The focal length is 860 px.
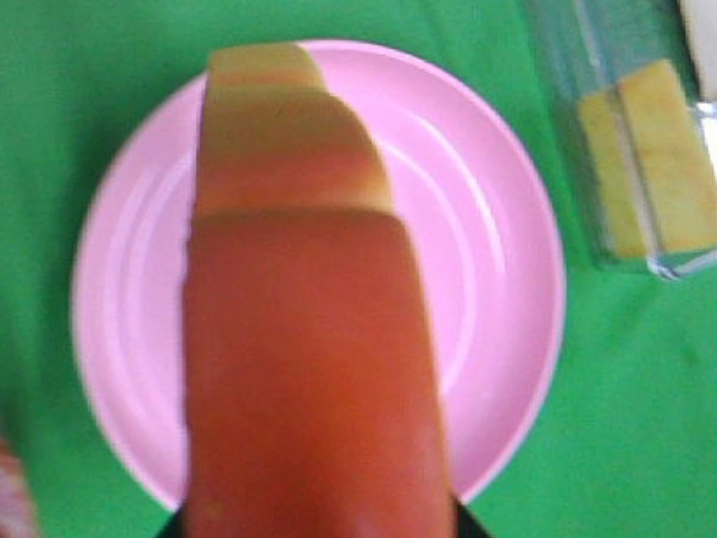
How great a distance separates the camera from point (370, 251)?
67mm

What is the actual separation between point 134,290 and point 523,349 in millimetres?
171

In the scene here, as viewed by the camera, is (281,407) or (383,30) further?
(383,30)

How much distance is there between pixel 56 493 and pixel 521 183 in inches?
9.06

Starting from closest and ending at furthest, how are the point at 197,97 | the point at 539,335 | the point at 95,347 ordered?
the point at 95,347
the point at 197,97
the point at 539,335

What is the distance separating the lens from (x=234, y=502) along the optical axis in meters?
0.060

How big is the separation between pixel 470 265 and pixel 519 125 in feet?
0.247

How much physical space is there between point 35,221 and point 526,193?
20.6 cm

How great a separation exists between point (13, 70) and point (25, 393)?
0.398ft

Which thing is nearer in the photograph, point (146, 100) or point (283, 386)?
point (283, 386)

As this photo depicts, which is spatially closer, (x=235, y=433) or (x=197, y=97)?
(x=235, y=433)

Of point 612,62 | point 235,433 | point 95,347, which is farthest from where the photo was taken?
point 612,62

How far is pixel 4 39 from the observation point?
1.059 ft

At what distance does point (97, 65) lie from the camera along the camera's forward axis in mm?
336

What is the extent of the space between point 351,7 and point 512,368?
173mm

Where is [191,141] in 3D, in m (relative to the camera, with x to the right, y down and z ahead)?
(-0.066, -0.051, 0.340)

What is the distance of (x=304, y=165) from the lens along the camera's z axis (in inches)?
3.02

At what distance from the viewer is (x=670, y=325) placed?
0.449 m

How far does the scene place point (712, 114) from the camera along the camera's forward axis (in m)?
0.465

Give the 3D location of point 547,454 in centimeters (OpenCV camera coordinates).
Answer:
(8.9, 8.8, 41.5)

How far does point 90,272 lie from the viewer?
0.308m

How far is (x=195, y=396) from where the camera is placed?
6.2cm

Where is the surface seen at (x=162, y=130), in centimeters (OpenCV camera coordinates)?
(-7.4, -5.2, 32.5)
